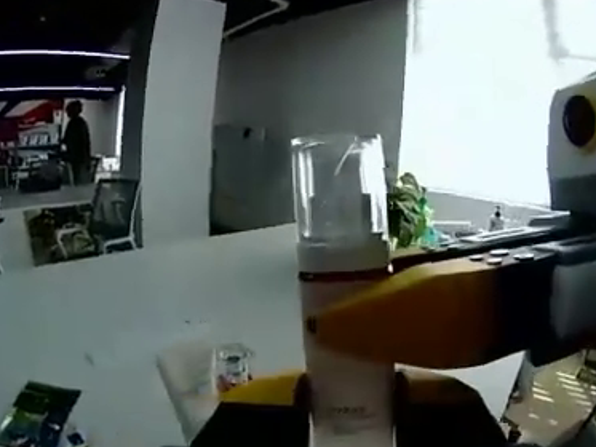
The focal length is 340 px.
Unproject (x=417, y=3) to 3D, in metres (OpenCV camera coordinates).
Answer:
(0.954, -1.852, 2.259)

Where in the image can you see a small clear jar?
(232, 363)

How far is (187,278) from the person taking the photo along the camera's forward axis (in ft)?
3.029

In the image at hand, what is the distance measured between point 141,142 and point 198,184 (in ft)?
2.269

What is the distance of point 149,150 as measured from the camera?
2.636m

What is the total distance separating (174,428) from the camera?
1.265 ft

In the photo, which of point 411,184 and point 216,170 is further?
point 216,170

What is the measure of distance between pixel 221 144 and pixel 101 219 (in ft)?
6.936

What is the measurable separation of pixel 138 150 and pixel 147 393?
8.564ft

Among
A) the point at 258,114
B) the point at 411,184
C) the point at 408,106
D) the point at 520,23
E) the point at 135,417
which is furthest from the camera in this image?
the point at 258,114

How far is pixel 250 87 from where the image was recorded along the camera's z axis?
143.60 inches

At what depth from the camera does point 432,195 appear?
2.412 metres

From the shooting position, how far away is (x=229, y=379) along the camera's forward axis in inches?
12.79

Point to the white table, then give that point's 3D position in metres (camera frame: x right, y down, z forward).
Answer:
(59,347), at (-0.478, 0.241, 0.510)

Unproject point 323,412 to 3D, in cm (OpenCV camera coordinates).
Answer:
(0.7, 6.2, 9.7)

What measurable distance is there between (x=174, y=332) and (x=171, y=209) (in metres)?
2.446

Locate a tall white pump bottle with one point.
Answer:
(345, 363)

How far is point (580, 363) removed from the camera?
1464 mm

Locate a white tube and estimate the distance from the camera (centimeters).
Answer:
[187,387], 28.8 centimeters

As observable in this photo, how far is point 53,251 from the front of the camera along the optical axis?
1979mm

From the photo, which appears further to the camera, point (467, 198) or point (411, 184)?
point (467, 198)
